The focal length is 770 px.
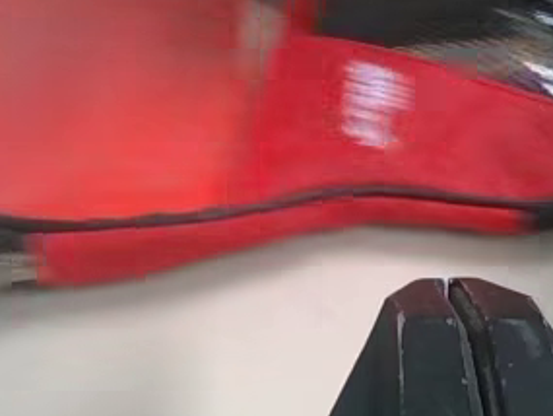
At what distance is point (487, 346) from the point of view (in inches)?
2.83

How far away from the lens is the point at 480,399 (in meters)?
0.066

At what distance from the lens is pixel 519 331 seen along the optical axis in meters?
0.074

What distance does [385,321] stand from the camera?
79 millimetres

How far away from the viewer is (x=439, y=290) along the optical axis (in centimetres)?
8.4
